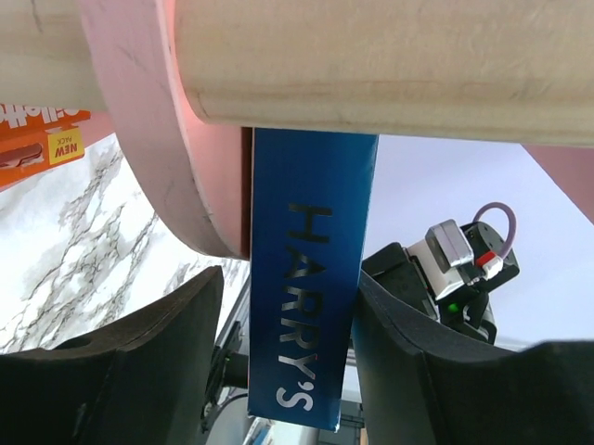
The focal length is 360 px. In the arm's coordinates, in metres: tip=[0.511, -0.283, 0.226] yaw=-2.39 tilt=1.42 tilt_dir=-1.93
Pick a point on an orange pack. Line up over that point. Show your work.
Orange pack: pixel (40, 136)
Spot straight below the gripper: left of the picture
Offset right in the picture ≈ 0.053 m
Offset up in the picture ≈ 0.042 m
Picture right, in the arm's axes = (cos(yaw), sin(yaw)) = (cos(-2.39), sin(-2.39)) = (-0.731, -0.683)
Picture up, in the arm's axes = (-sin(yaw), cos(yaw)) = (0.683, -0.731)
Move = offset right * picture right + offset up * picture up = 0.053 * (-0.731, -0.683) + 0.042 * (0.683, -0.731) = (-0.010, -0.067) m
Target = tip + move = (0.511, -0.283) + (-0.010, -0.067) = (0.501, -0.350) m
Distance to move = sqrt((-0.010)^2 + (-0.067)^2) = 0.068 m
Already lined up (within 0.02 m)? 0.068 >= 0.02, so no
